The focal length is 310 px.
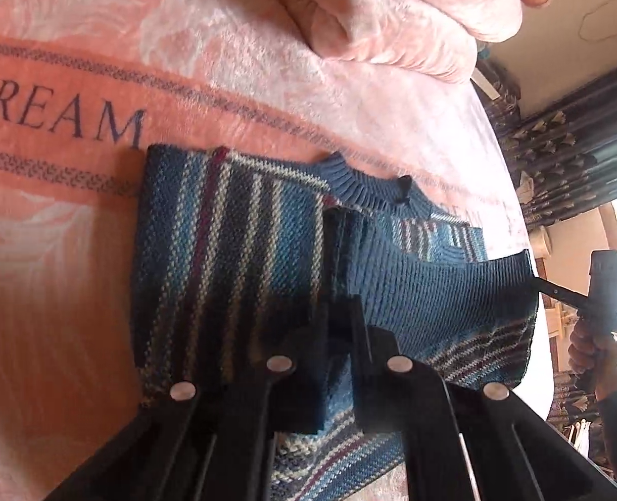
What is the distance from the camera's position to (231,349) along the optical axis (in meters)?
0.203

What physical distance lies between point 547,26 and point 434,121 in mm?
2010

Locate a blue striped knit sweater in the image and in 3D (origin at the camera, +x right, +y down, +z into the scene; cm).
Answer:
(226, 242), at (-6.0, -0.6, 22.0)

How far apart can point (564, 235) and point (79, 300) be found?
2773mm

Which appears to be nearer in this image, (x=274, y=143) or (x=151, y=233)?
(x=151, y=233)

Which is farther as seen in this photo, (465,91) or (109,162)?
(465,91)

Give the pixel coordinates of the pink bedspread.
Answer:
[59,277]

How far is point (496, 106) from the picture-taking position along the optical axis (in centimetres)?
184.5

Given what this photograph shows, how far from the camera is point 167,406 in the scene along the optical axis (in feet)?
0.208

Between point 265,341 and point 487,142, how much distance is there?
2.896 ft

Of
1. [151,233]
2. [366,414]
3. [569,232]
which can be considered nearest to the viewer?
[366,414]

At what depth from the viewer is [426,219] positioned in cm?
40.6

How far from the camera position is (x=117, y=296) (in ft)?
0.604

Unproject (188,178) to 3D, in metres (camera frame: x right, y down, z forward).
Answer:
(-0.088, -0.051, 0.211)

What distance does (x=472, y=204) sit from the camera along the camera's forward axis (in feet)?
1.820

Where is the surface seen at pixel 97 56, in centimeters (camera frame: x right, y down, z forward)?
(-20.1, -17.0, 19.5)

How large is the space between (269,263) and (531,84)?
283.2 centimetres

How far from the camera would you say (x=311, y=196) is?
0.269 metres

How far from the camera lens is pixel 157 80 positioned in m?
0.231
